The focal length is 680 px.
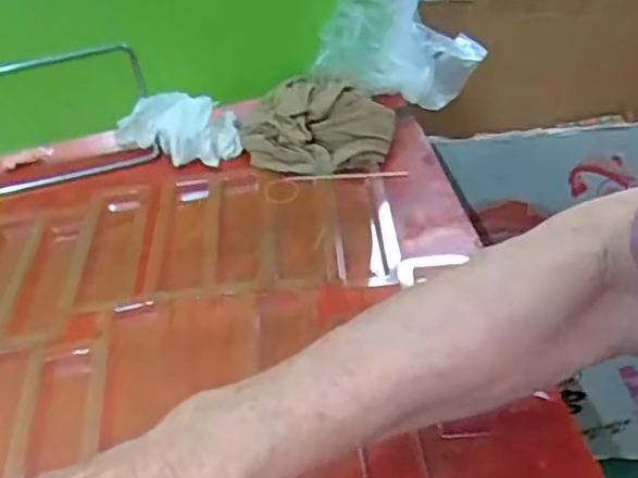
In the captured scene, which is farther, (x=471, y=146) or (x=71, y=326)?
(x=471, y=146)

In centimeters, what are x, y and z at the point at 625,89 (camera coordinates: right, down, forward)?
(53.0, -25.8, 116.8)

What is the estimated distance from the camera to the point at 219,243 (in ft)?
1.581

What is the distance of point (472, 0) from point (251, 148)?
53.0cm

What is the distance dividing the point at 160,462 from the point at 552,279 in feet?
0.569

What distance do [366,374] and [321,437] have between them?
3.1cm

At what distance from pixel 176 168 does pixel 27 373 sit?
0.704ft

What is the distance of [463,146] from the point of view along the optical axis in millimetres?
663

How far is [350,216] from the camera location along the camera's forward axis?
0.477m

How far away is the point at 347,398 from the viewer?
0.272 m

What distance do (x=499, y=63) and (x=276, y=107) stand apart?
63.8 centimetres

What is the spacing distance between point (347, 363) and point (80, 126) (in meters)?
0.420

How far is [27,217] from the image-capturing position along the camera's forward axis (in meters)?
0.519

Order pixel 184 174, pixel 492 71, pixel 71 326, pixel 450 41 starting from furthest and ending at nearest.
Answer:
pixel 492 71 → pixel 450 41 → pixel 184 174 → pixel 71 326

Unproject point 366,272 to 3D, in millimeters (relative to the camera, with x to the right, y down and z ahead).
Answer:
(31, 21, 433)

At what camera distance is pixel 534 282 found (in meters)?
0.281

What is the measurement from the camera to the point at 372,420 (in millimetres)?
272

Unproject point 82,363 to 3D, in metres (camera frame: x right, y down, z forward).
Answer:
(-0.140, 0.074, 0.400)

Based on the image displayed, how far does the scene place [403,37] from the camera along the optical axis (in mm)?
568

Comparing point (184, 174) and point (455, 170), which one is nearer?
point (184, 174)

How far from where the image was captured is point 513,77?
1.122 meters

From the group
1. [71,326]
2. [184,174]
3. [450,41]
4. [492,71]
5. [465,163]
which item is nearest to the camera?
[71,326]
